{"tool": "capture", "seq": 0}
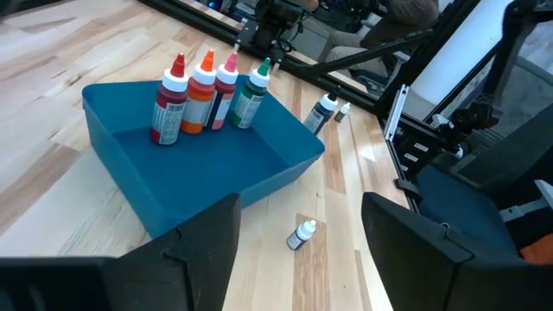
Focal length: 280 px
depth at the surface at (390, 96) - 75 cm.
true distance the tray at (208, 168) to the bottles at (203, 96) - 10 cm.
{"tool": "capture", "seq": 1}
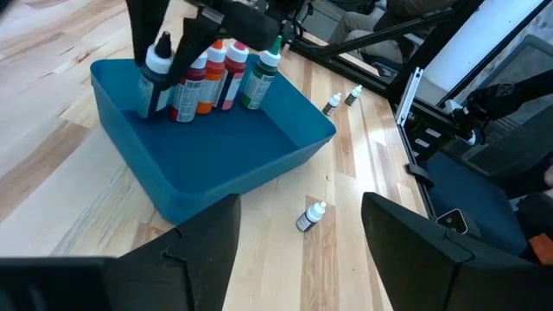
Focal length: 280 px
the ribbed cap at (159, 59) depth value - 27 cm.
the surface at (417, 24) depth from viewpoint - 64 cm.
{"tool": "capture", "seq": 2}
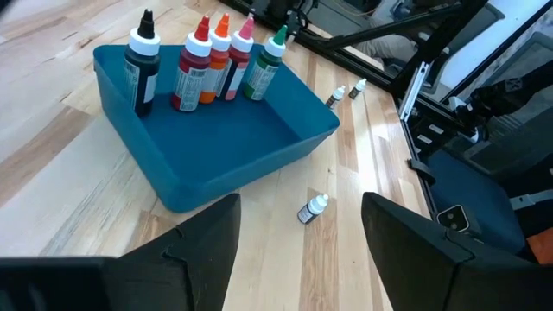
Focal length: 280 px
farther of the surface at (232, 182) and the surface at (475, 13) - The surface at (475, 13).
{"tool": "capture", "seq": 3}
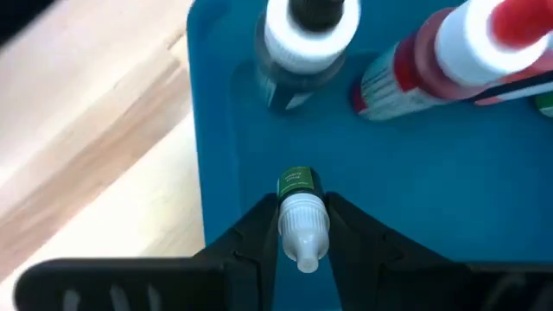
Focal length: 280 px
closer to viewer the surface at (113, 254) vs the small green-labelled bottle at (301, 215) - The small green-labelled bottle at (301, 215).
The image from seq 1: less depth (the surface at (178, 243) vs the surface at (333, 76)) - The surface at (178, 243).
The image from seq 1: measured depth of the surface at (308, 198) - 38 cm.
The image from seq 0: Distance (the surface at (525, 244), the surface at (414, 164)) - 123 cm.
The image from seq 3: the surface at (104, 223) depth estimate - 17 cm.
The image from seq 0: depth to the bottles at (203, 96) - 36 cm.
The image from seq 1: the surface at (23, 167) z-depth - 25 cm.
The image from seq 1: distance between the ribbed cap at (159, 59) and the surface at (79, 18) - 27 cm.
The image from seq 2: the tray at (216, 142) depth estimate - 36 cm.
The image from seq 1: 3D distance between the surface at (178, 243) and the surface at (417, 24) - 75 cm.
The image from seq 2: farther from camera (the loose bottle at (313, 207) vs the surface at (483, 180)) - The surface at (483, 180).
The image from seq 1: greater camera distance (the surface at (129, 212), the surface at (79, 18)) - The surface at (79, 18).
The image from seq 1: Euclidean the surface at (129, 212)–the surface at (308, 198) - 22 cm.
